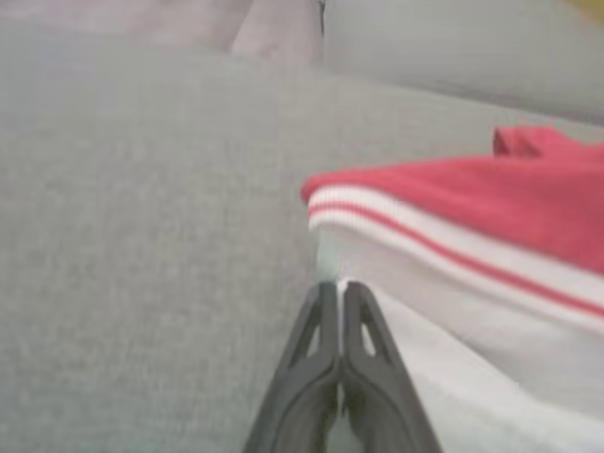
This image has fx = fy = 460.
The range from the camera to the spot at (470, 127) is 288 millimeters.
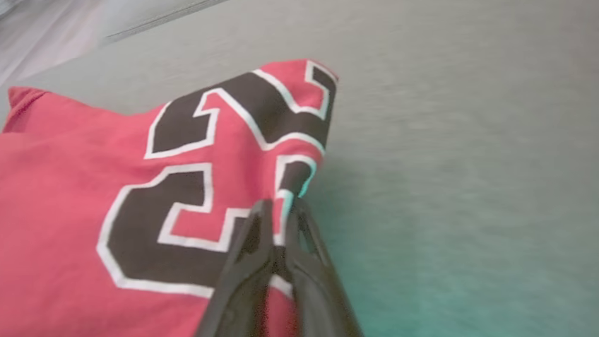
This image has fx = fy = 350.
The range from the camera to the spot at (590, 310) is 102 millimeters.
